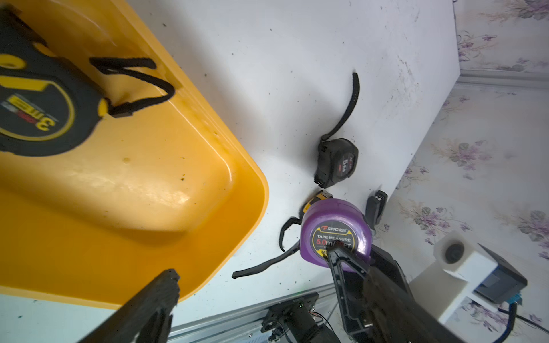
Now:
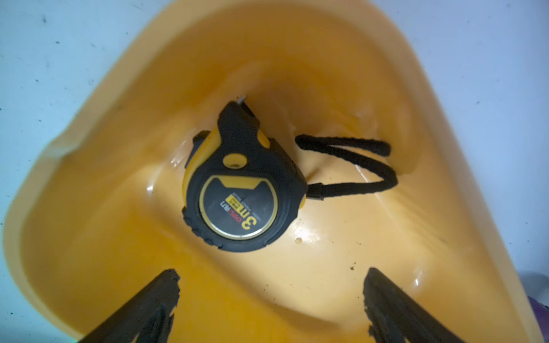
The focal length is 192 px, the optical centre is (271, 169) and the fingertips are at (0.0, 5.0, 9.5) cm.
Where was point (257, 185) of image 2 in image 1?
[44, 88]
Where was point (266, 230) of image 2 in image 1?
[67, 130]
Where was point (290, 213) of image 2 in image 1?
[90, 115]
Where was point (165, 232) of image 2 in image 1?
out of view
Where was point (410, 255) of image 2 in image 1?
[222, 162]
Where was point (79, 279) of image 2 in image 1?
out of view
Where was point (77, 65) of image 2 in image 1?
out of view
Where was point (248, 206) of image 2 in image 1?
[40, 107]
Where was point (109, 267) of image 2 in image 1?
out of view
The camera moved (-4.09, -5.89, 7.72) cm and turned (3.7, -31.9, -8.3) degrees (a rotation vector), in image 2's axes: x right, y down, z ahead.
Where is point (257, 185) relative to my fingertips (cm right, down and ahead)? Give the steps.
Match in image 1: (44, 88)
Lens distortion: small, but non-square pixels can throw off triangulation
Depth ≈ 9.7 cm
Right of the camera = (x − centre x) × depth / focal length = (257 − 271) × 9.7 / 192 = -0.7 cm
Down from the camera = (y − centre y) × depth / focal length = (185 − 169) × 9.7 / 192 = 0.8 cm
From the fingertips = (right, down, depth) − fingertips = (-0.7, 0.8, 9.7) − (0.0, 5.0, 9.5) = (-0.7, -4.2, 0.2) cm
Between the fingers? no
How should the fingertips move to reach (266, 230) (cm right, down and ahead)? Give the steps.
Match in image 1: (67, 130)
Lens distortion: small, but non-square pixels can throw off triangulation
Depth ≈ 10.6 cm
Right of the camera ≈ -0.3 cm
Down from the camera ≈ 3.2 cm
From the fingertips = (right, down, depth) − fingertips = (-0.3, 3.2, 10.6) − (0.0, 5.0, 9.5) = (-0.3, -1.8, 1.1) cm
Between the fingers? no
